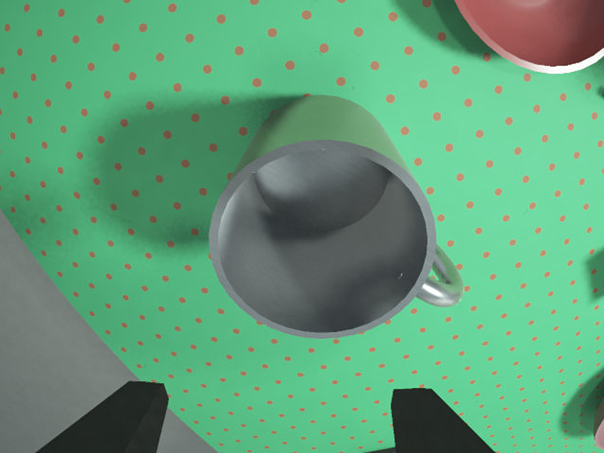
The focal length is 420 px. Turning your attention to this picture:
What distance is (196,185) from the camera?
0.21 meters

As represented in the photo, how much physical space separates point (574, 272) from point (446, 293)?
0.14 metres

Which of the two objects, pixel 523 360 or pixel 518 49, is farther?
pixel 523 360

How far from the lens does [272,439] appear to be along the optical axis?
1.024 feet

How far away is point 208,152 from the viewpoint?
20.5cm

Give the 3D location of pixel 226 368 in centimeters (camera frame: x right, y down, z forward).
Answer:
(-5.3, 9.8, 27.4)

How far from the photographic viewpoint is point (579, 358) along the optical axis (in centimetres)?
26.6

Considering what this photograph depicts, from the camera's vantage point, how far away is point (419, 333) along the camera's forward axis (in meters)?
0.25

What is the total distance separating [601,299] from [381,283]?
20.3 centimetres

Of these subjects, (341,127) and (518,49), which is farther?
(518,49)

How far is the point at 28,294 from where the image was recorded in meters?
1.37

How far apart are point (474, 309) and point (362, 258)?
0.11m

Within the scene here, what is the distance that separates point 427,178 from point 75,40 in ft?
0.65

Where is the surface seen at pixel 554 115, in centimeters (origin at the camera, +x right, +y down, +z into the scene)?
(13.3, -5.9, 18.7)

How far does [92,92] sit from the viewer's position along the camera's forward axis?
0.627 feet

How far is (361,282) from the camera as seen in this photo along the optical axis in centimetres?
16.8

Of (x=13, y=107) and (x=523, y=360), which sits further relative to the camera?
(x=523, y=360)
